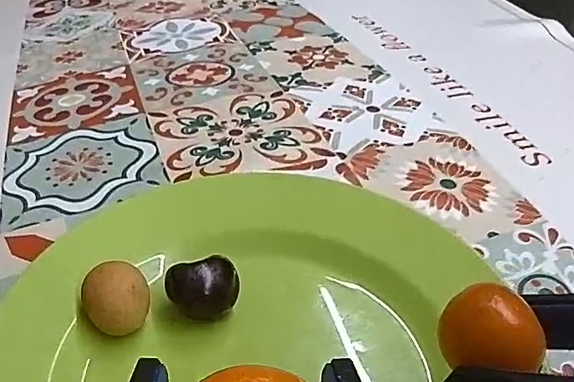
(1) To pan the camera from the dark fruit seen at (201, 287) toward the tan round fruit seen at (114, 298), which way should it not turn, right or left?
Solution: right
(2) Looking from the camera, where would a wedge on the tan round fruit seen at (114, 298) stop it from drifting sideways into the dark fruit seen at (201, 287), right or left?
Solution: right
